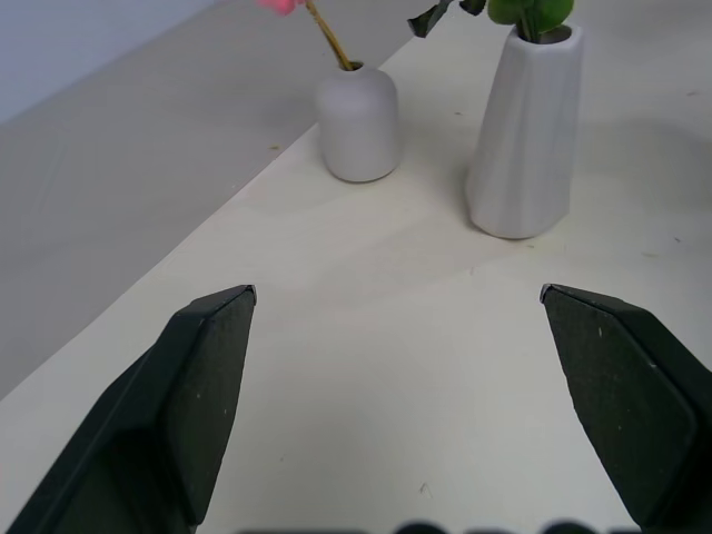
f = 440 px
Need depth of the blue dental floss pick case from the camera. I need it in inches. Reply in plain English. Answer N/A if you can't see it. N/A
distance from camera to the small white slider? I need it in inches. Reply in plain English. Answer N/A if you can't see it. N/A
